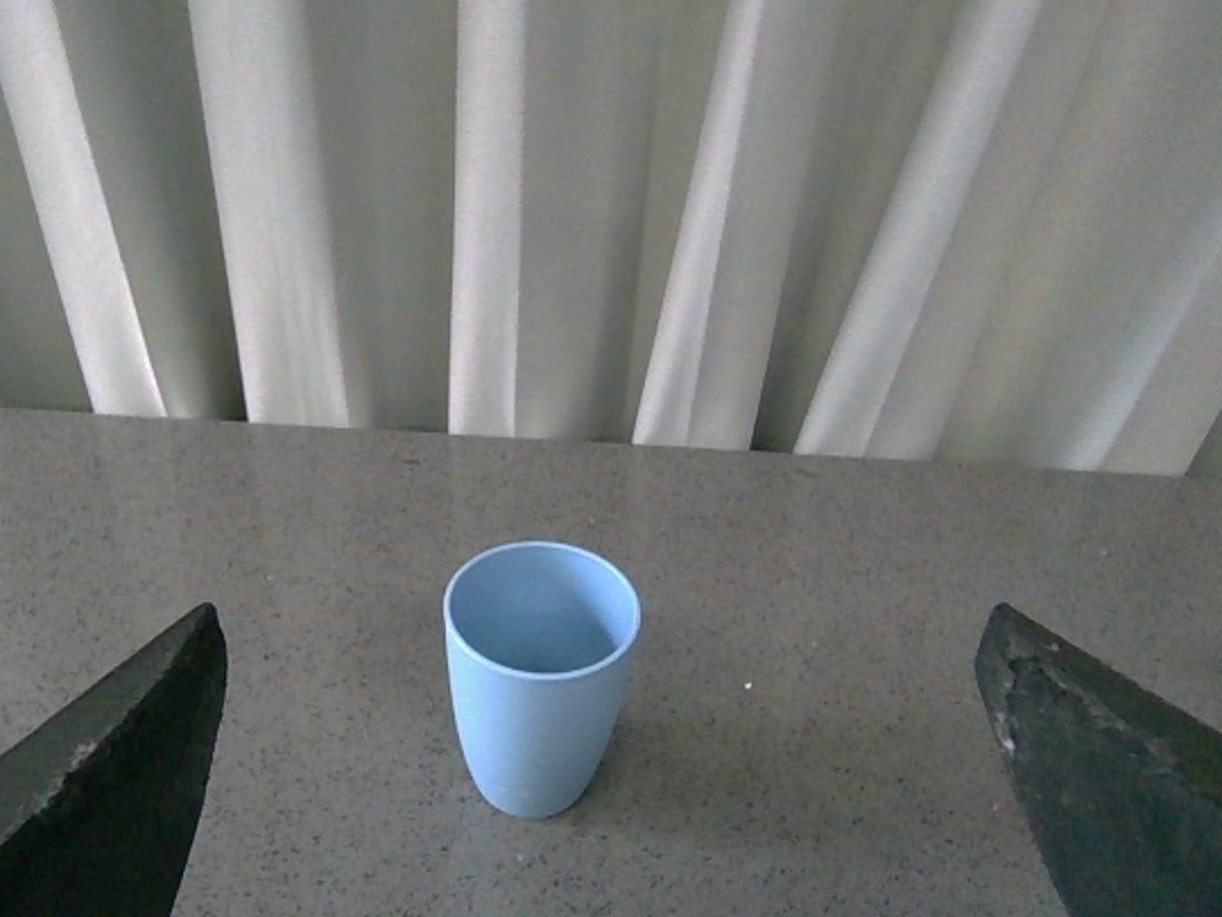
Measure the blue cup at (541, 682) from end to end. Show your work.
Real span ≈ 11.8 cm
Edge pixels: (541, 542), (541, 816)
Span in pixels = 816 - 542 = 274 px
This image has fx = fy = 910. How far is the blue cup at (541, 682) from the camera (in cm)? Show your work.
Distance from the camera = focal length * real span / span in pixels = 910 * 11.8 / 274 = 39.2 cm
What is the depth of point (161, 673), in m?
0.084
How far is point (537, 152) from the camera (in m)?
0.540
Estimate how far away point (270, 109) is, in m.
0.529
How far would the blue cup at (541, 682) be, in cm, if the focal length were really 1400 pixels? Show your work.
Distance from the camera = focal length * real span / span in pixels = 1400 * 11.8 / 274 = 60.3 cm
